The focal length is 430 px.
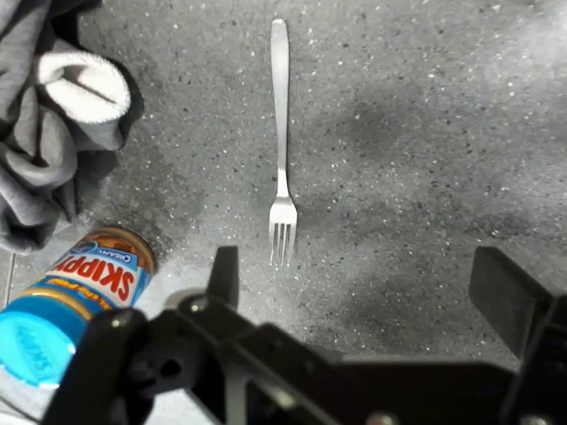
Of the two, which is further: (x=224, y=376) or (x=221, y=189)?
(x=221, y=189)

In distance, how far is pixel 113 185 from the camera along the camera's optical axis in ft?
1.239

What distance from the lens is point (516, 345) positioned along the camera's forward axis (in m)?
0.135

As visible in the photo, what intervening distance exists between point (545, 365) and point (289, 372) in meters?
0.050

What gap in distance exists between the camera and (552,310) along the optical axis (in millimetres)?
116

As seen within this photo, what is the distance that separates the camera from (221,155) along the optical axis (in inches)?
13.75

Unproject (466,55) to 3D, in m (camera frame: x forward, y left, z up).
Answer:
(0.291, -0.121, 0.104)

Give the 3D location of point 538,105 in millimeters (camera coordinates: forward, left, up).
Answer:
(297, -171, 72)

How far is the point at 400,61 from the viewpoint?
0.300 m

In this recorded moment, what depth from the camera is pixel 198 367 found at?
0.381 feet

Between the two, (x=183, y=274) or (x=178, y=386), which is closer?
(x=178, y=386)

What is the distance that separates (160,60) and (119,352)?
0.918 ft

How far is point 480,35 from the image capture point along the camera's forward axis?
0.935 ft

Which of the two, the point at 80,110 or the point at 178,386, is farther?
the point at 80,110

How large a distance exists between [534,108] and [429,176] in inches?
3.14

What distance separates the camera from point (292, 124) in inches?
12.97

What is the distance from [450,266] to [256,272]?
164mm

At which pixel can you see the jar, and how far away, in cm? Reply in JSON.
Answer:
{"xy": [85, 289], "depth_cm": 31.9}
